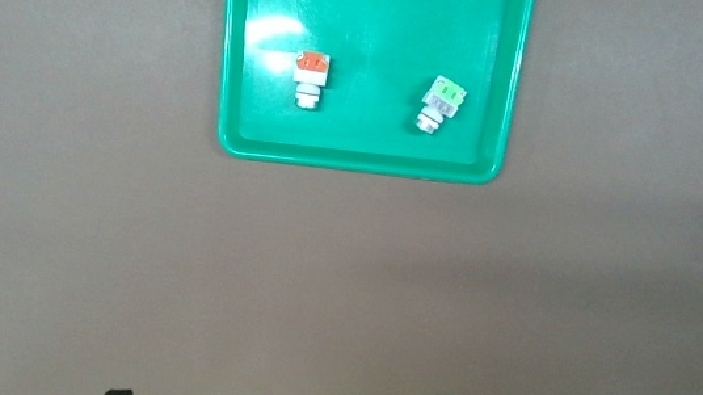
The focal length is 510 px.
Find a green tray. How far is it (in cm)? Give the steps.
Position in the image: (404, 13)
Edge pixels: (225, 41), (519, 69)
Apparent span = √((519 − 225)² + (69 − 41)²) = 295 px
Physical span ≈ 33.3 cm
Distance from the camera = focal length × physical span ÷ apparent span = 510 × 33.3 ÷ 295 = 57.6 cm
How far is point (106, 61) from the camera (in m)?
0.607
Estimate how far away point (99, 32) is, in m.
0.599
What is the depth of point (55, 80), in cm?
61.6
